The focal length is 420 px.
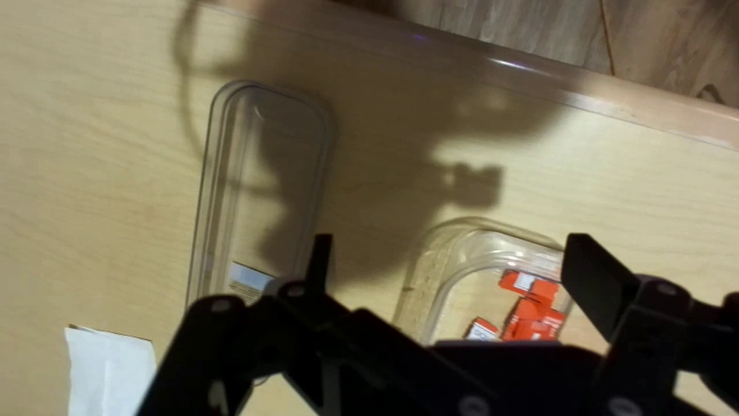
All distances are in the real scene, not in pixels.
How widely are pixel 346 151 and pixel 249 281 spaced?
0.15 metres

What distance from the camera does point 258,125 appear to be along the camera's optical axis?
1.118 ft

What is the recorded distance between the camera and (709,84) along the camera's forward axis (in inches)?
39.58

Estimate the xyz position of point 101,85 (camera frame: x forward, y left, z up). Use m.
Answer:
(0.353, 0.226, 0.103)

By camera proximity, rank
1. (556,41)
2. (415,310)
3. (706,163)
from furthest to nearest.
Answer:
(556,41) > (415,310) > (706,163)

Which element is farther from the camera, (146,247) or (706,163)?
(146,247)

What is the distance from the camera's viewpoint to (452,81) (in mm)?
306

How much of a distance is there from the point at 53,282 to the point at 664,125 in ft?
1.84

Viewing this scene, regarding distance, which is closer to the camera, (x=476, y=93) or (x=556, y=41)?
(x=476, y=93)

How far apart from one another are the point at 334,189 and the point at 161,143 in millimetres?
154

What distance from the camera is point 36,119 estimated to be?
14.69 inches

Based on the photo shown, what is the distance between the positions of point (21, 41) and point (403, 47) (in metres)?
0.32

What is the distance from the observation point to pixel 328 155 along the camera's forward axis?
34.0 centimetres

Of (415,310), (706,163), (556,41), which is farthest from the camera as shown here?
(556,41)

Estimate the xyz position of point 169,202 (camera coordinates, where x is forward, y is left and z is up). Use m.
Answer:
(0.379, 0.181, 0.006)

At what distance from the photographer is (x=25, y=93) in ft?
1.20

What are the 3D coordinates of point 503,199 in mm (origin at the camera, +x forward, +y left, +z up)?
(325, -101, 7)

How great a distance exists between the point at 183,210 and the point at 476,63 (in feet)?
0.90

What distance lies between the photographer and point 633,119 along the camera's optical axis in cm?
29.3

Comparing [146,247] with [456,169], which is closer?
[456,169]

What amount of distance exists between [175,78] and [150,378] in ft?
1.05

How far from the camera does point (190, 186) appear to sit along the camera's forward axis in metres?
0.37

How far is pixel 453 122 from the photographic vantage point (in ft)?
1.03
